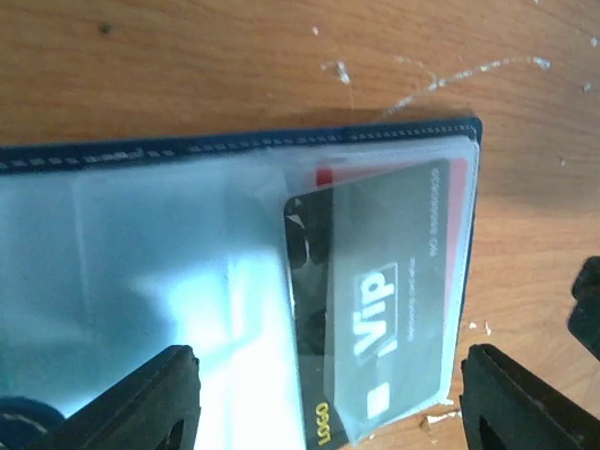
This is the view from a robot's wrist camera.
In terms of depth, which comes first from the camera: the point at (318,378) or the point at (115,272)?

the point at (115,272)

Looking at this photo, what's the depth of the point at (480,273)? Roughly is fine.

177 millimeters

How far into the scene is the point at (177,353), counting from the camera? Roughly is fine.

92 millimeters

